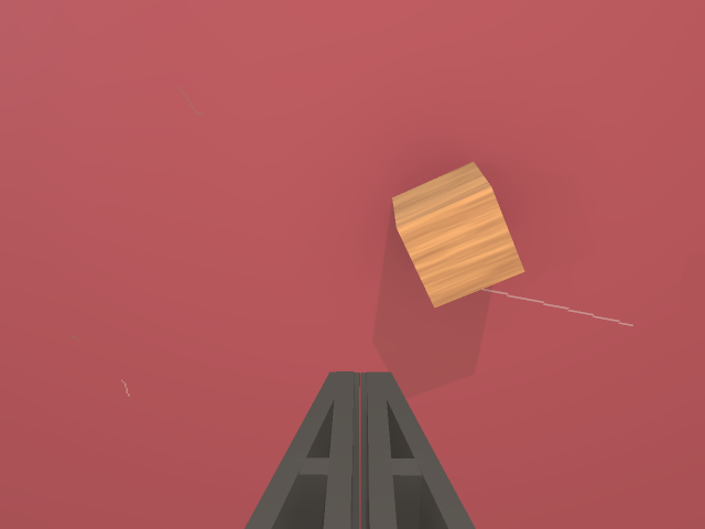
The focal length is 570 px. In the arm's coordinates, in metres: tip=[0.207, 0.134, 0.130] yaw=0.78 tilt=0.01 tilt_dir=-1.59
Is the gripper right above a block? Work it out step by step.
Block: pixel (456, 235)
Going straight down, the gripper lands at: (362, 221)
Offset right in the image ≈ 0.025 m
Offset up in the image ≈ 0.005 m (as if seen from straight overhead; perspective puts the point's pixel below the landing spot)
Image right, in the arm's axes = (cos(yaw), sin(yaw)) = (cos(0.78), sin(0.78)) = (0.711, 0.703)
Image up, in the arm's axes = (-sin(yaw), cos(yaw)) = (-0.703, 0.711)
Move = offset right × image right + offset up × image up = 0.025 × (0.711, 0.703) + 0.005 × (-0.703, 0.711) = (0.014, 0.021) m
Target = tip + move = (0.207, 0.134) + (0.014, 0.021) = (0.221, 0.155) m
Distance to move = √(0.014² + 0.021²) = 0.025 m
Lined up (within 0.02 m)? 0.025 ≥ 0.02, so no
